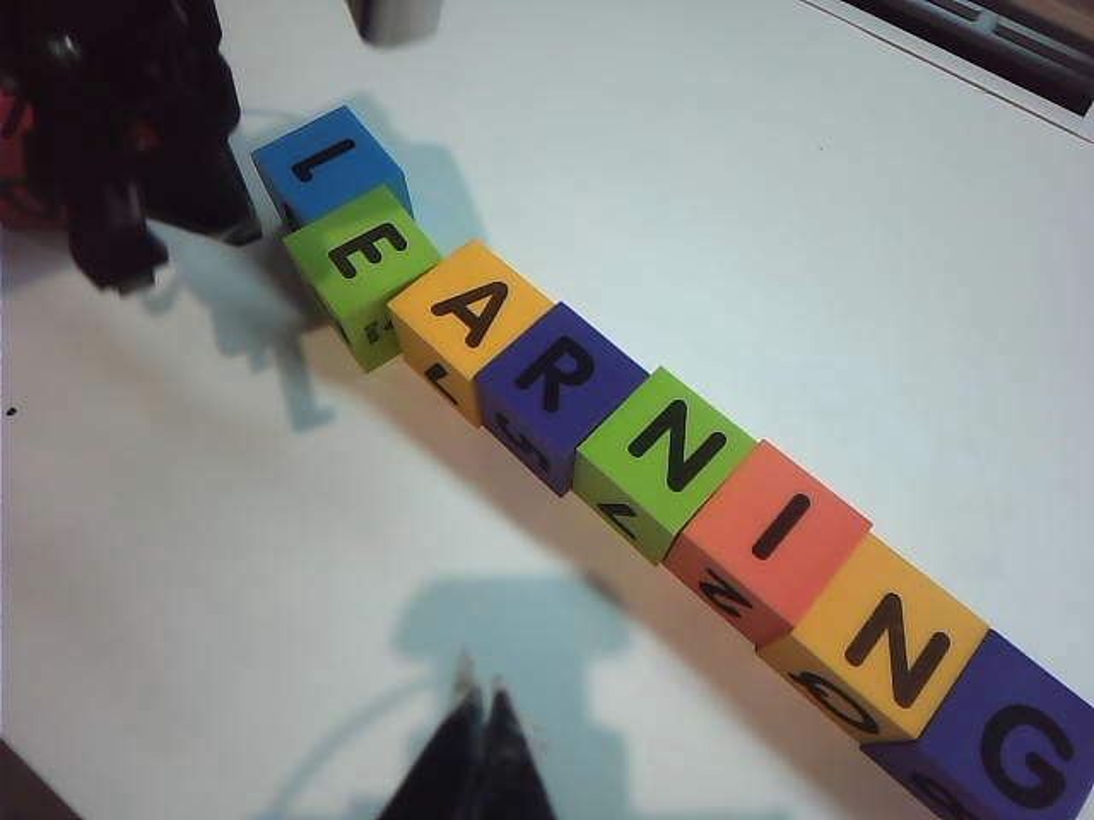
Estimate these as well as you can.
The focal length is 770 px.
> If I tell you to grab whichever is farther left in the image, which do you take, the blue block at x=559, y=380 or the yellow block at x=882, y=644?
Options: the blue block | the yellow block
the blue block
> A person facing the same way as the camera: which side of the blue block at x=559, y=380 is the yellow block at x=882, y=644 on for them, left or right?
Options: left | right
right
